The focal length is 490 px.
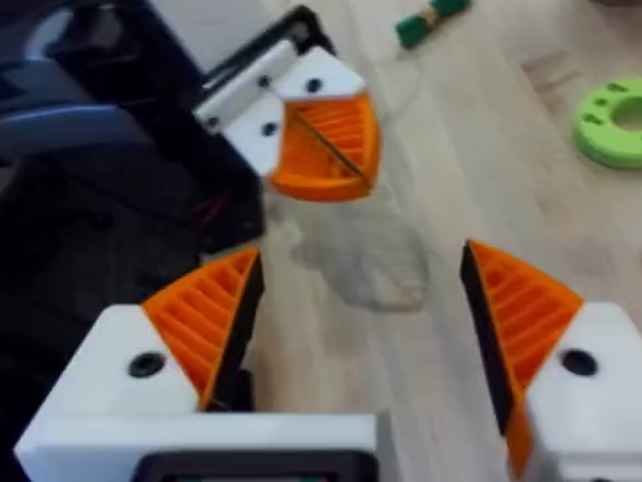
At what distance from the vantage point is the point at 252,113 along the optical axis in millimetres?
305

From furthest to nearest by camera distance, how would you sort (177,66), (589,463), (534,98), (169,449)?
(534,98) > (177,66) > (169,449) > (589,463)

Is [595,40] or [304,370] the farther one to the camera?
[595,40]

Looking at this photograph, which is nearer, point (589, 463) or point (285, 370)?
point (589, 463)

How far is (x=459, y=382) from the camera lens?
36.0 cm

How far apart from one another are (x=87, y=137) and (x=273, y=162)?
275 mm

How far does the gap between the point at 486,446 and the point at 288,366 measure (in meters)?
0.17

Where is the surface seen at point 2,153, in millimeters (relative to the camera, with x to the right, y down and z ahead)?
(-326, -90, 518)

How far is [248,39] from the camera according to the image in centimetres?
32.5

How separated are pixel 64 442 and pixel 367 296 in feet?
1.01

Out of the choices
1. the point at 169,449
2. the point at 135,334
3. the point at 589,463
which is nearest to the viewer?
the point at 589,463

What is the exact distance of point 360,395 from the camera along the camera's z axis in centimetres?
38.0

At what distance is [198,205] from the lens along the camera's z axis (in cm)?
52.4

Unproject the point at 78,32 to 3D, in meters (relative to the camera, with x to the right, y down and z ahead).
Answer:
(-0.183, -0.157, 0.377)

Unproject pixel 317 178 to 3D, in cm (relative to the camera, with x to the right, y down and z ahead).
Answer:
(-0.2, -3.5, 27.5)

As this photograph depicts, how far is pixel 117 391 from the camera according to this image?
143 mm

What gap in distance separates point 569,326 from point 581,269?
29.6cm

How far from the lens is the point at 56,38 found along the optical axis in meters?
0.39

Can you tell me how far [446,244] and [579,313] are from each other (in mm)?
309

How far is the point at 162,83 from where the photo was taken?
38.3 centimetres

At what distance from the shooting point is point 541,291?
0.12 metres

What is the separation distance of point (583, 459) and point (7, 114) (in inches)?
20.74
